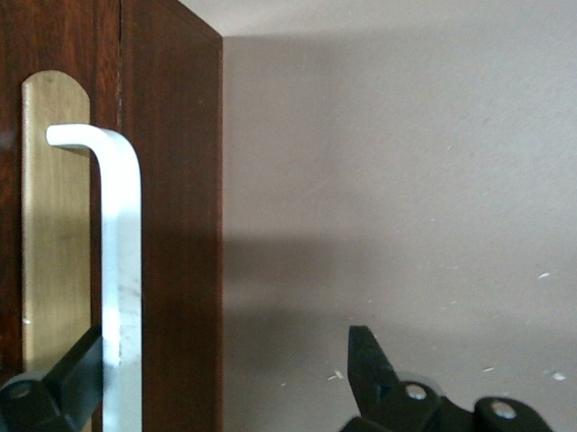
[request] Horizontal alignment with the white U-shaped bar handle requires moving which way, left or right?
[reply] left
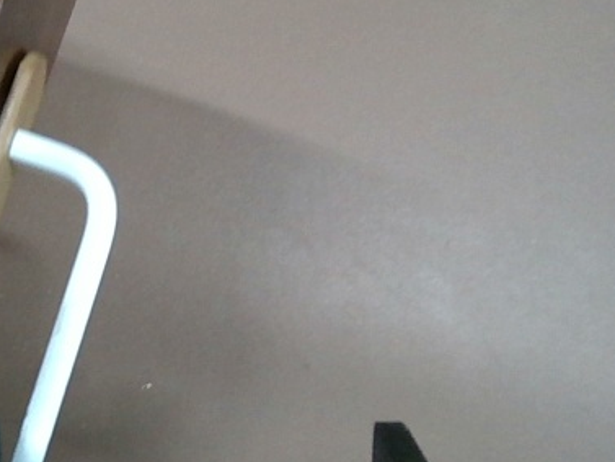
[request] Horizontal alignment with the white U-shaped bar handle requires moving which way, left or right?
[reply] left
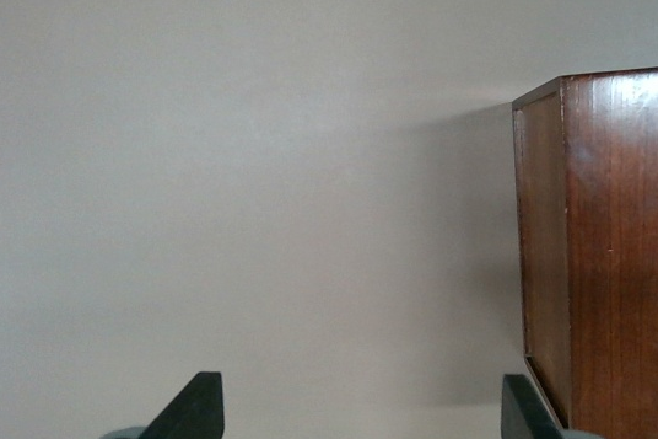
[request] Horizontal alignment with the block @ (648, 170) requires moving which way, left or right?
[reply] right
